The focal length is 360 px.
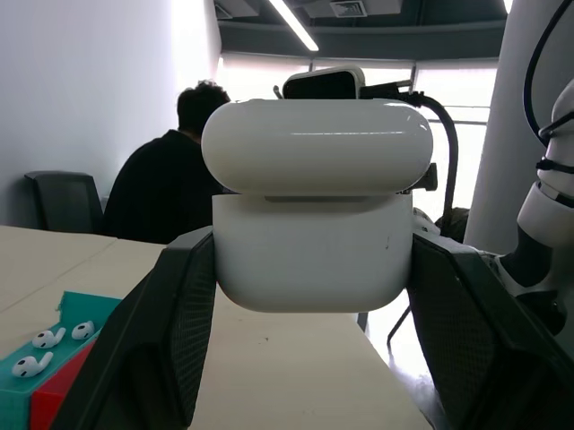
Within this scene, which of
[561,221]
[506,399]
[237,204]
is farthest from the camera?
[561,221]

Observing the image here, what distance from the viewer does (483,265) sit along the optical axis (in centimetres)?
7.2

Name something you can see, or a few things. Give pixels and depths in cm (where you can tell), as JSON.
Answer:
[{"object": "seated person", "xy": [171, 188]}, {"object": "white case", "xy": [314, 243], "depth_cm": 8.6}]

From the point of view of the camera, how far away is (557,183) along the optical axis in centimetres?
28.6

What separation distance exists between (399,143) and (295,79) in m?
0.173

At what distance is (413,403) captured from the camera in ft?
0.948

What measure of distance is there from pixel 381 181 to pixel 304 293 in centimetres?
3.3

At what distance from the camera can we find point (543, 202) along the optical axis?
0.965 feet

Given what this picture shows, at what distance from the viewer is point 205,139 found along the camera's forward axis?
80 millimetres

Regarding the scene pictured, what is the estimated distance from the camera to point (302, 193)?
3.18 inches

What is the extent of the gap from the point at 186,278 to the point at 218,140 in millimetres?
30

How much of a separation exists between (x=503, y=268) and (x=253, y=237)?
0.316m

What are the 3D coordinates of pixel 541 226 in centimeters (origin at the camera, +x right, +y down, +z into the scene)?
(21.6, 0.8, 29.5)

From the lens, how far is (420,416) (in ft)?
0.897

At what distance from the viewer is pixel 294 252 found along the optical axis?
0.282 feet

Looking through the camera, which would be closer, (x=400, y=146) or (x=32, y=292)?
(x=400, y=146)

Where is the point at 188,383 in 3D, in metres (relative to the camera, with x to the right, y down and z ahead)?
(-0.019, 0.033, 0.069)
